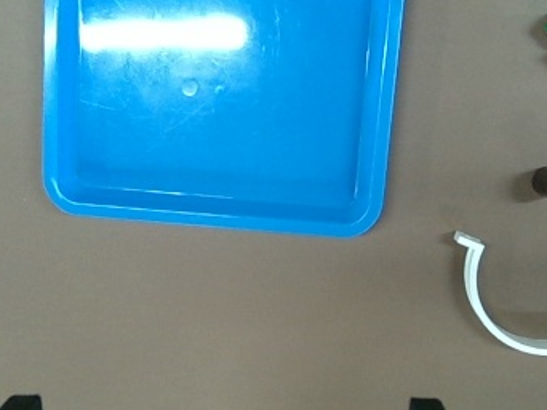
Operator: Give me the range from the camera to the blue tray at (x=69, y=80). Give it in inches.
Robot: 23.9 inches
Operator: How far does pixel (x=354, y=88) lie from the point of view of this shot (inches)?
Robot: 23.7 inches
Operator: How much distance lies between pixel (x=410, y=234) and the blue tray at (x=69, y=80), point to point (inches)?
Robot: 14.6 inches
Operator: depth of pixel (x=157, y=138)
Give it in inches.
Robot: 24.4 inches
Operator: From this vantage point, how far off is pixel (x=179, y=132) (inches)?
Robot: 24.4 inches
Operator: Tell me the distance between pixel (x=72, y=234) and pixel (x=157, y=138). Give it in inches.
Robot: 5.4 inches
